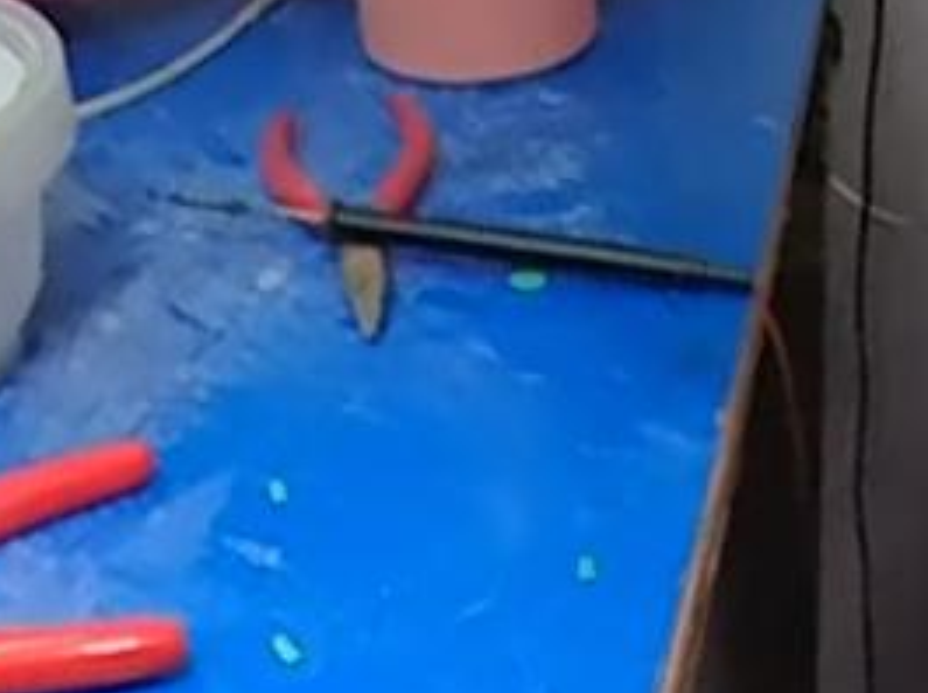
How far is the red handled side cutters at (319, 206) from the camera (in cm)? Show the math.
Opposite edges: (405, 94), (366, 339)
Real size ≈ 7.0 cm
Apparent size = √((405 − 366)² + (339 − 94)²) = 248 px
Focal length ≈ 1950 px
Distance = focal length × real size ÷ apparent size = 1950 × 7.0 ÷ 248 = 55.0 cm
